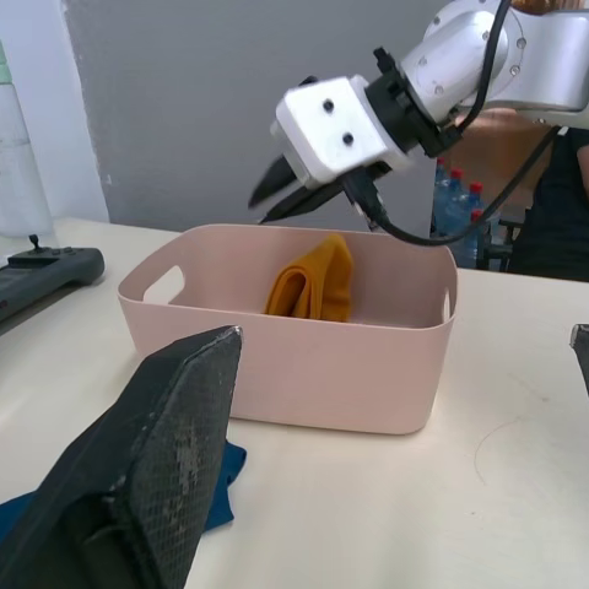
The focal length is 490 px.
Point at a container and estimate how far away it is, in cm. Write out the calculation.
Pixel: (354, 393)
Edge pixels: (123, 309), (447, 340)
Apparent size = √((447 − 123)² + (340 − 309)²) = 325 px
Actual size ≈ 20.7 cm
Depth = focal length × actual size ÷ apparent size = 490 × 20.7 ÷ 325 = 31.2 cm
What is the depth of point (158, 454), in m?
0.06
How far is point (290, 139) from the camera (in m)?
0.25
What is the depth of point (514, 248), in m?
1.19
